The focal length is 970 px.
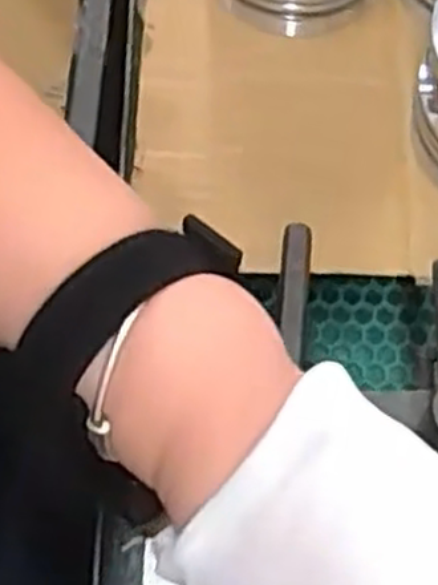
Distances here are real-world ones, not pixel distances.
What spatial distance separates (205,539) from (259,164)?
220 mm

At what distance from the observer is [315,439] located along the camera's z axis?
26.5 centimetres

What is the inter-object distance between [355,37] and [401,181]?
0.284 ft

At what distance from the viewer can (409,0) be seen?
1.544 feet

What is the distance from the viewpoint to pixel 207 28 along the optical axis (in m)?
0.478

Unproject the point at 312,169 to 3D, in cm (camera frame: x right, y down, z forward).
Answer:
(4.2, -5.6, 43.4)

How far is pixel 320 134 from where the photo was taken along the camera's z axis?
1.455ft

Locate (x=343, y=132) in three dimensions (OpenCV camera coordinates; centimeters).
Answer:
(5.8, -7.4, 44.3)

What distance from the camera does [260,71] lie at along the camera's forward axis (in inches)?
18.43

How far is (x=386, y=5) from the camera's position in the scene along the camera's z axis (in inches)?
18.42

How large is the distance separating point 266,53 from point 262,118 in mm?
41

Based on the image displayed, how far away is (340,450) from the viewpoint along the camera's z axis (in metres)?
0.267

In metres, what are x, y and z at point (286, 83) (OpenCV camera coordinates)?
(0.032, -0.101, 0.464)

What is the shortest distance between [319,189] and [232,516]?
0.678ft

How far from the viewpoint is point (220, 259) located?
0.296 metres

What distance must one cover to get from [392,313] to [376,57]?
0.138 meters

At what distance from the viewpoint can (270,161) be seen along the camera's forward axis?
43.8cm
